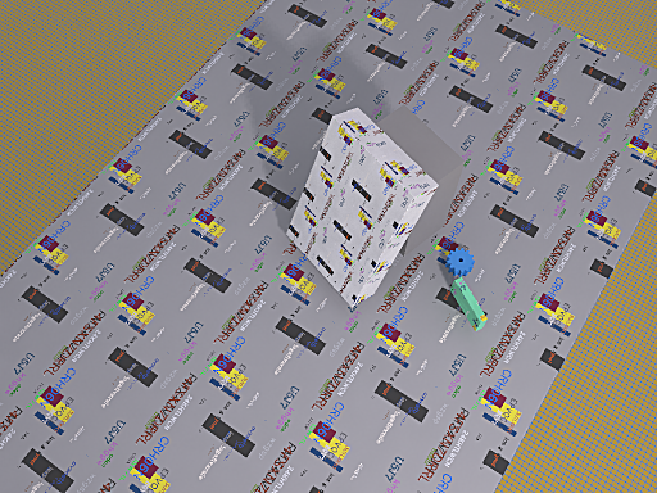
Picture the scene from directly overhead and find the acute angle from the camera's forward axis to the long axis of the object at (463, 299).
26 deg
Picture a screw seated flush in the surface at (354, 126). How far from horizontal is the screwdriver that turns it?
68 deg
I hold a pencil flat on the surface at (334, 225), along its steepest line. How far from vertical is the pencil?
22 deg
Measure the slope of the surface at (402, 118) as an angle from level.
0 deg
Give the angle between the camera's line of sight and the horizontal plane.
64 deg
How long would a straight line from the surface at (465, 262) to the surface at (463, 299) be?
6.0cm
